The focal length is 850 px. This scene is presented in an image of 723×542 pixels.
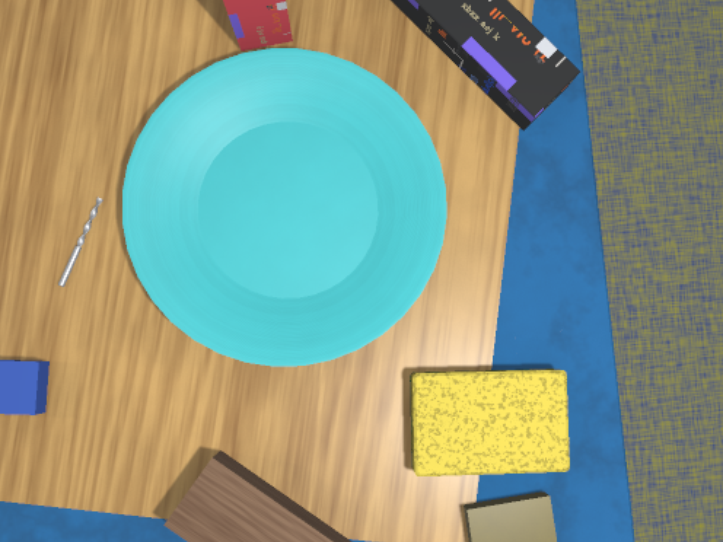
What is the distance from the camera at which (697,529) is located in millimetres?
1379

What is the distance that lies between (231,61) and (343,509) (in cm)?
31.3

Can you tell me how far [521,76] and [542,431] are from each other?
0.239m

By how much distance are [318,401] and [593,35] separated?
108.9 cm

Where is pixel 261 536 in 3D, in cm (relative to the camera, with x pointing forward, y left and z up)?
(53.8, 6.3, -16.8)

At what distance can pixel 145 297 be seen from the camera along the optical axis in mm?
588

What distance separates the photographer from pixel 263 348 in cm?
56.7

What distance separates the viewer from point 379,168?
591 mm

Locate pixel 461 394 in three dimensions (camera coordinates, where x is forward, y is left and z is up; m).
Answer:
(0.558, -0.066, -0.082)

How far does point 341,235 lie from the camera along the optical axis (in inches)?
23.21

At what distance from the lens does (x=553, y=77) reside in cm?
56.8

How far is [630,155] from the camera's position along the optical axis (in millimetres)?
1432

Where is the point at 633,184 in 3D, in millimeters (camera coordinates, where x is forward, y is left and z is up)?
(1428, -467, 149)

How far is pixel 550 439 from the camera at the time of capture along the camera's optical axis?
556 mm

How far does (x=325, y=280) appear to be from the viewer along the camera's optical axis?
58.7 cm
